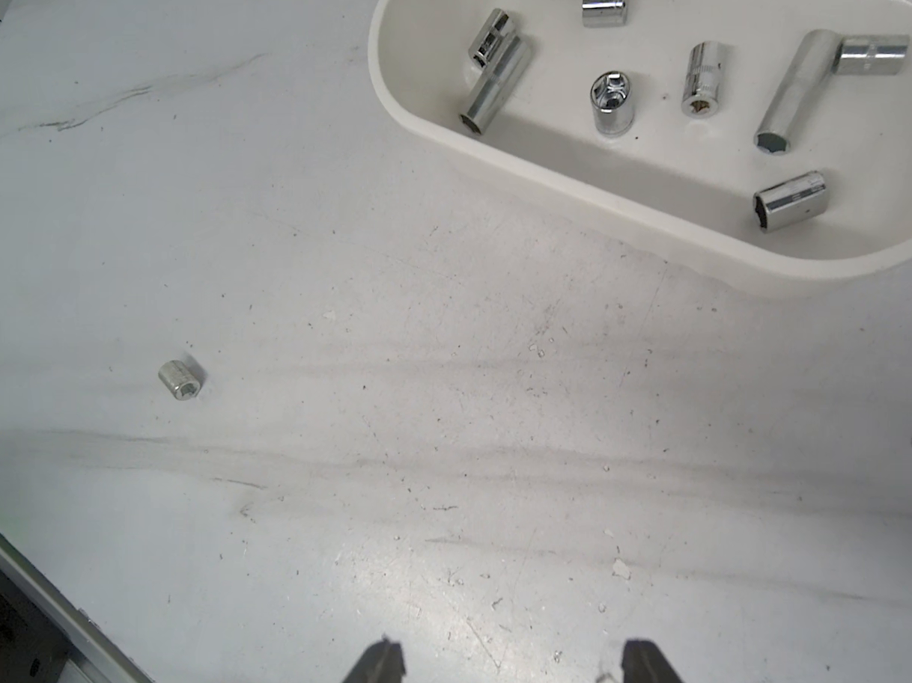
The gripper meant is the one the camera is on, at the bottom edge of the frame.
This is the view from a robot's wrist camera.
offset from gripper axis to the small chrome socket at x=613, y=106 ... Right 47 mm, up 91 mm
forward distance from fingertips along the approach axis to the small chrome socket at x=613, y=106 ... 217 mm
